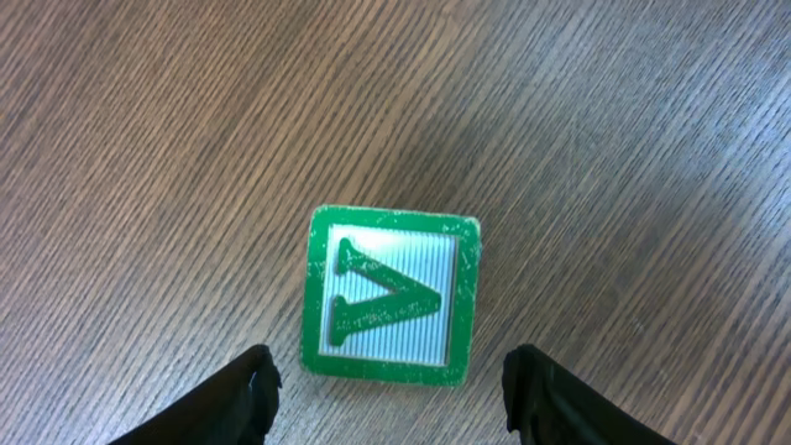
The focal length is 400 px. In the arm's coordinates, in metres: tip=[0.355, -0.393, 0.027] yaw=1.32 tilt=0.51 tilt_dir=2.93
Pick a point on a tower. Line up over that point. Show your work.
Tower: pixel (389, 297)
Going straight down, the gripper lands at: (396, 334)
Error right in the image ≈ 0.000 m
Error up in the image ≈ 0.020 m
Image right, in the arm's axes = (cos(yaw), sin(yaw)) = (cos(1.32), sin(1.32)) = (0.248, 0.969)
Image up, in the arm's axes = (-sin(yaw), cos(yaw)) = (-0.969, 0.248)
Move = error right · image right + error up · image up = 0.000 · (0.248, 0.969) + 0.020 · (-0.969, 0.248) = (-0.019, 0.005) m
New position = tip + move = (0.355, -0.393) + (-0.019, 0.005) = (0.336, -0.388) m
Distance to move = √((-0.019)² + 0.005²) = 0.01965 m
Already lined up (within 0.02 m)? 0.01965 < 0.02, so yes
